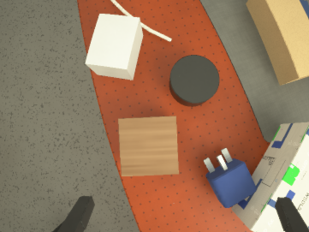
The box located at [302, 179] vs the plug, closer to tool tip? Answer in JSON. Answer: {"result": "plug"}
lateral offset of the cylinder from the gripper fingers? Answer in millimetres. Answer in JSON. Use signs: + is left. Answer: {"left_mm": -8}
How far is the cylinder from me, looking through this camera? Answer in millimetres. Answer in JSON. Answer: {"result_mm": 222}
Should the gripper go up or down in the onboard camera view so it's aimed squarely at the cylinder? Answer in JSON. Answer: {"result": "up"}
